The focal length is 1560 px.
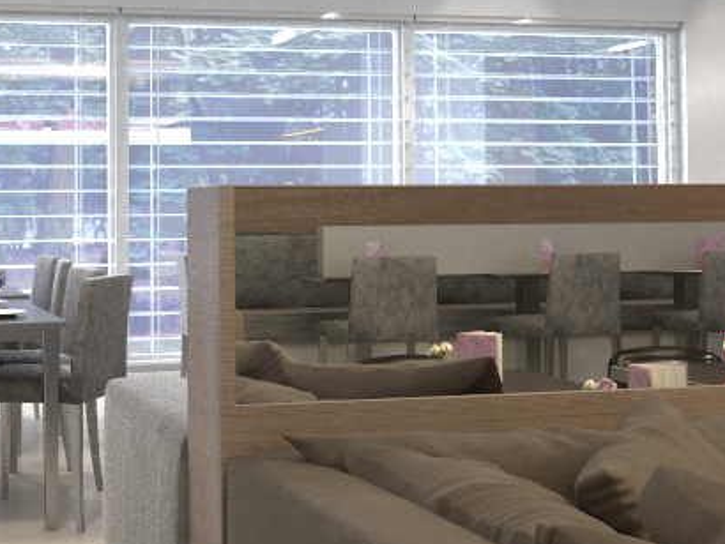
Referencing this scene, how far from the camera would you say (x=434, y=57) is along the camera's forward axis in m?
9.46

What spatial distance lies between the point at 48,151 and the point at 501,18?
9.34ft

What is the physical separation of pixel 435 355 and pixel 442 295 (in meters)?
0.09

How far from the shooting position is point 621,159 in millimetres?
9890

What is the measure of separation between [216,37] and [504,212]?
22.3 feet

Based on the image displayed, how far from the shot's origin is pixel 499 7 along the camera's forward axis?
941cm

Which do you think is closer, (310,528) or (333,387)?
(310,528)

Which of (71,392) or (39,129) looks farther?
(39,129)

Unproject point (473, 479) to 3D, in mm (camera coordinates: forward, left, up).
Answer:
(1876, -128, -242)

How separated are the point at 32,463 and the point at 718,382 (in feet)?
12.9

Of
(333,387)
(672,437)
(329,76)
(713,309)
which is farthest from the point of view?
(329,76)

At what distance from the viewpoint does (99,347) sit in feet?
16.0

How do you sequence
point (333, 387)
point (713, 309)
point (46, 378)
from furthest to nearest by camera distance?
point (46, 378) → point (713, 309) → point (333, 387)

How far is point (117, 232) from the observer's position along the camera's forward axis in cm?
880

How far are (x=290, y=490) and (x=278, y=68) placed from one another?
731 centimetres

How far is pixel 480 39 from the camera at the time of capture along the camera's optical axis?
956cm

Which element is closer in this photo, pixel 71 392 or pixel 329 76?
pixel 71 392

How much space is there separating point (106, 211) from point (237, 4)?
141 cm

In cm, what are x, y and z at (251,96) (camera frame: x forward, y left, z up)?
(911, 65, 103)

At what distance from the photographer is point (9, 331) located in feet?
15.4

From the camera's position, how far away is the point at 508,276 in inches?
95.9

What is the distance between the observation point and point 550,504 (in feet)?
5.73

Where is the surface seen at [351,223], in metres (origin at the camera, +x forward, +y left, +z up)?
(2.35, 0.02, 0.07)
